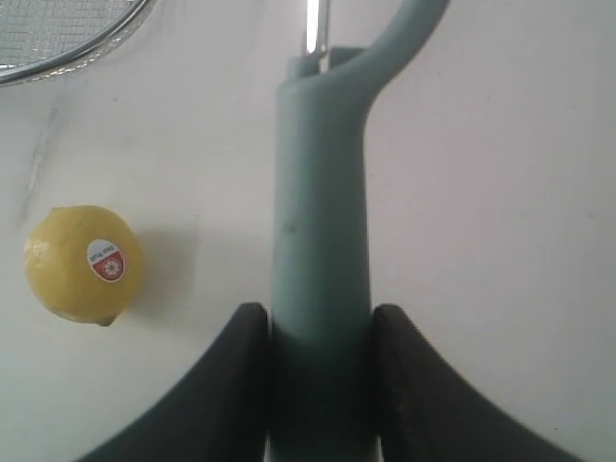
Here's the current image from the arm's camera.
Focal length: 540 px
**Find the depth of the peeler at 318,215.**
4.1 inches

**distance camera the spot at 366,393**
4.2 inches

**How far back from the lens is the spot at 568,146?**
12.9 inches

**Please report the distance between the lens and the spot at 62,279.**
10.8 inches

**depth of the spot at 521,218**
12.6 inches

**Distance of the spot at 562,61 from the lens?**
13.3 inches

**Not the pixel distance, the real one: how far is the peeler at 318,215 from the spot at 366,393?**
1.4 inches

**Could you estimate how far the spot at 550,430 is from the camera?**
11.7 inches

